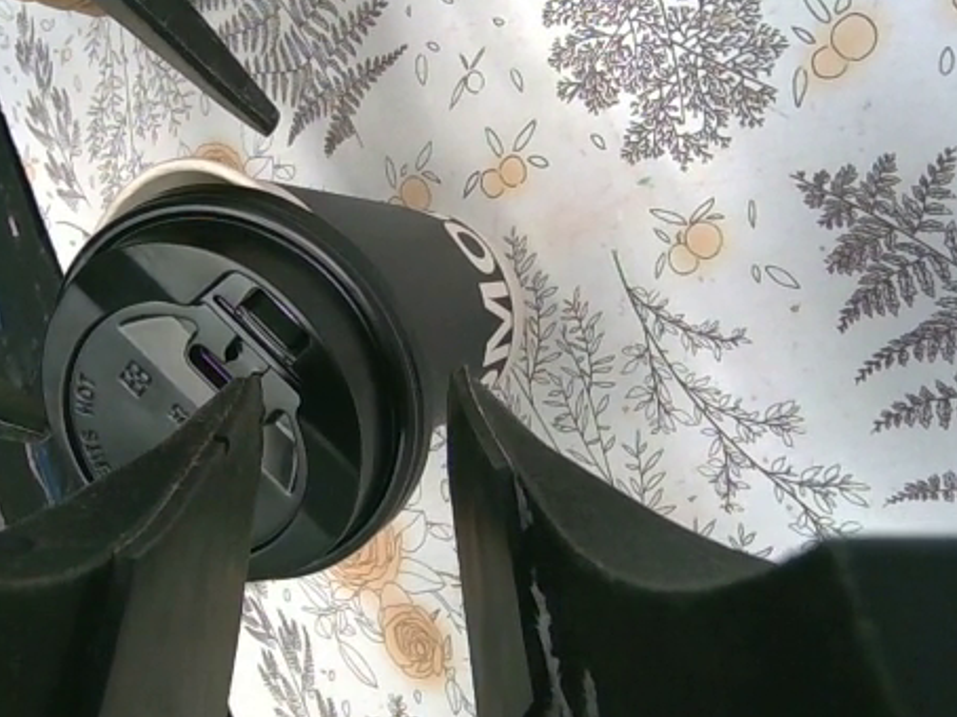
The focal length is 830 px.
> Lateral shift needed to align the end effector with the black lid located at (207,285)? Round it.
left: 3cm
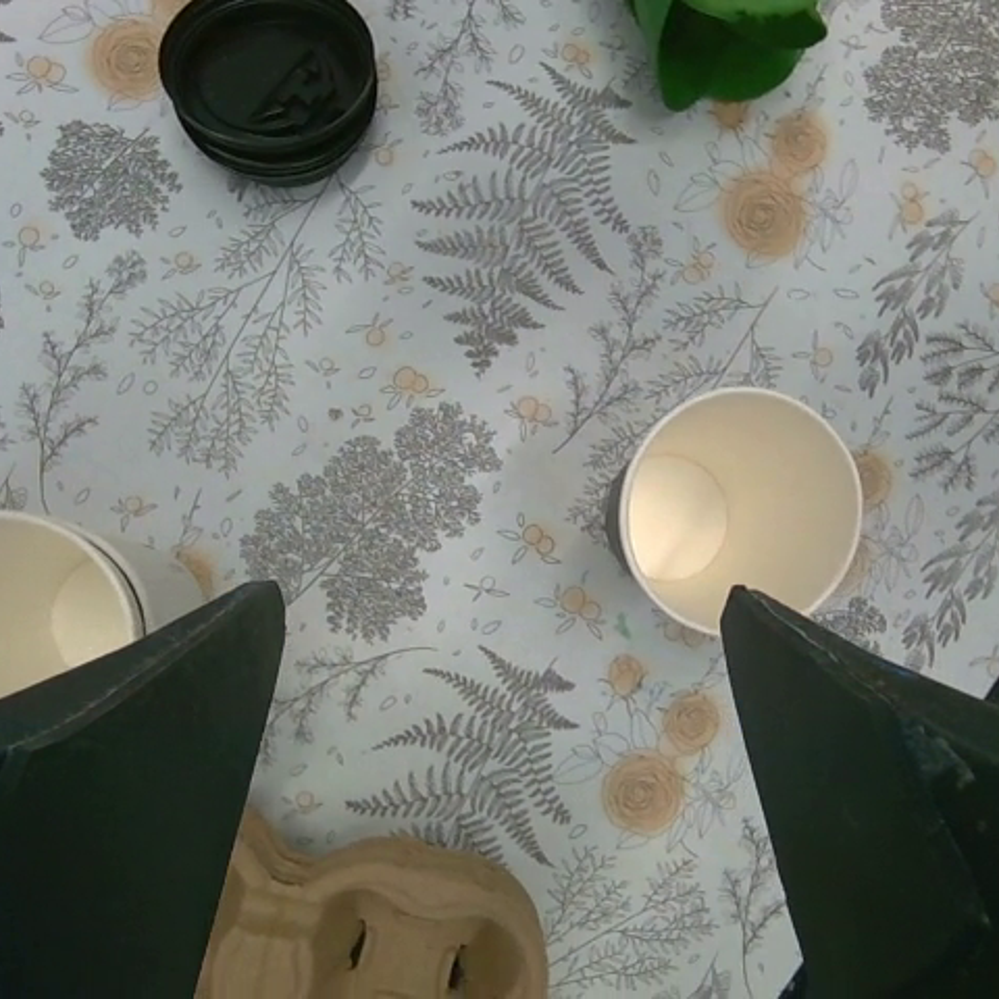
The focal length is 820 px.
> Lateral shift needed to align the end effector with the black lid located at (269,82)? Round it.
left: 11cm
